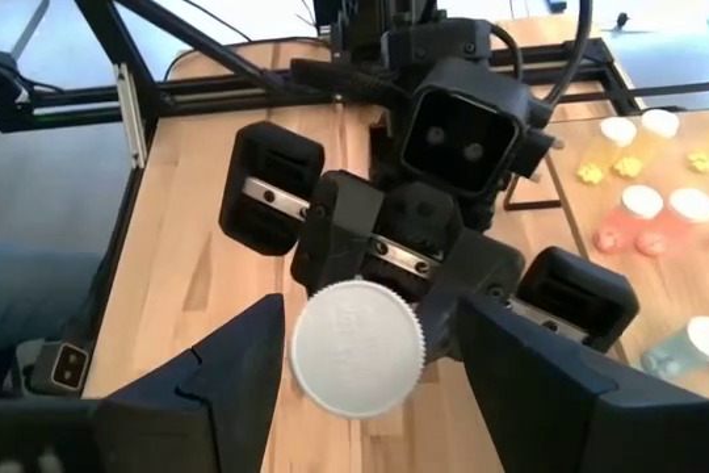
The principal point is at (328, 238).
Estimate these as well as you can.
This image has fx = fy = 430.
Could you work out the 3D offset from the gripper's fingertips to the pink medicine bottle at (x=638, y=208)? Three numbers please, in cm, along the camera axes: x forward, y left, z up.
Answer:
(19.8, -21.0, 3.9)
